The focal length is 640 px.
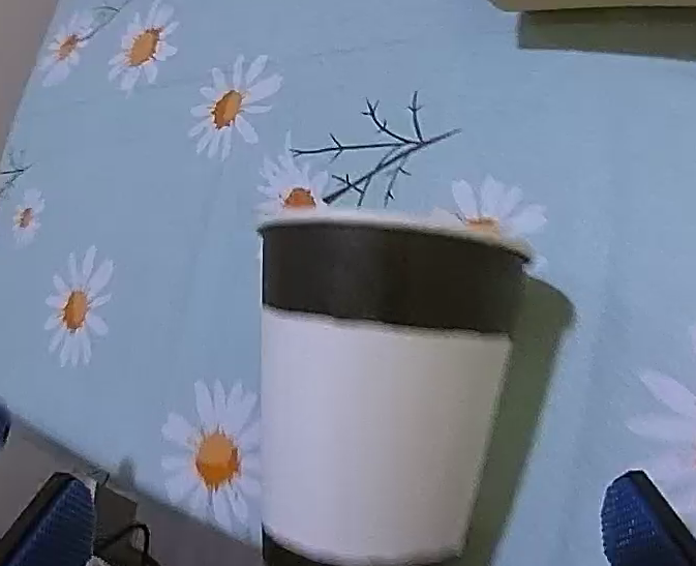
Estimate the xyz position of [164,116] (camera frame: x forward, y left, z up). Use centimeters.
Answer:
(31.2, 9.4, 8.7)

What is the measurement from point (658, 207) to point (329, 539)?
0.130 m

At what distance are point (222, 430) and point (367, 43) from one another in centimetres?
16.5

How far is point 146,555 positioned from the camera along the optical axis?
79.2cm

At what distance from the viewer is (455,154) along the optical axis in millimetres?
212

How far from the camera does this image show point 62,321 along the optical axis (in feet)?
1.057

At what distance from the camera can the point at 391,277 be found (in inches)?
5.44

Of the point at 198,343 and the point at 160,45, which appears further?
the point at 160,45

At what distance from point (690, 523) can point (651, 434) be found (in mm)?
28

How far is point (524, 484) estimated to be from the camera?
6.81 inches

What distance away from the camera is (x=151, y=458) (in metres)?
0.260

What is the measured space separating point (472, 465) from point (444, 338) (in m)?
0.038

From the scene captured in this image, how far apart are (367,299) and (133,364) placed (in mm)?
178

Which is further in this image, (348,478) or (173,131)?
(173,131)

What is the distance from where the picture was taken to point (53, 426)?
308 millimetres

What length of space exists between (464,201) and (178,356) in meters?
0.137

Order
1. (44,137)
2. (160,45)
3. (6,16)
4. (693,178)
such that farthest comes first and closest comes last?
(6,16), (44,137), (160,45), (693,178)

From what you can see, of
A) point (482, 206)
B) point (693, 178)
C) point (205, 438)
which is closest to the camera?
point (693, 178)

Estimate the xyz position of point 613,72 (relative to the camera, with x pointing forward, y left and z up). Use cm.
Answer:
(18.6, -8.6, 6.9)

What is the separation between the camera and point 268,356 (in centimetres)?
16.0

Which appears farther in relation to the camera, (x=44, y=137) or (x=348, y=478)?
(x=44, y=137)

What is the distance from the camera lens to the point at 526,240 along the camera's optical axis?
0.627ft

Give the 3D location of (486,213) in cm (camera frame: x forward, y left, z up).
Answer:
(20.1, -4.5, 2.2)
